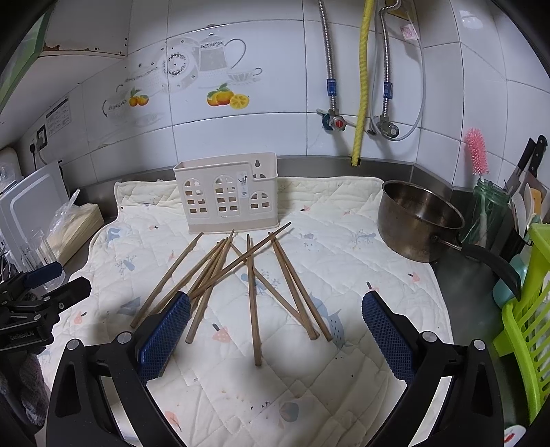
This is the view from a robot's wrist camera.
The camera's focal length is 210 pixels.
**What's the camera depth reading for the spot at pixel [392, 253]?**
347mm.

**Which lies at a shorter distance from the camera: the spot at pixel [373, 295] or the spot at pixel [105, 250]?**
The spot at pixel [373, 295].

**Let me know the depth of the spot at pixel [446, 307].**
238mm.

**As seen in the photo, which lies farther from the camera: the spot at pixel [271, 127] or the spot at pixel [122, 309]?**
The spot at pixel [271, 127].

**From the viewpoint of this shot, is the spot at pixel [231, 331] under 110mm away?**
No.

**What's the length of the vector from the spot at pixel [373, 295] to the spot at pixel [105, 250]?**
519mm.

**Can you estimate how far the spot at pixel [392, 253] is from the spot at pixel [231, 331]?**
304mm.

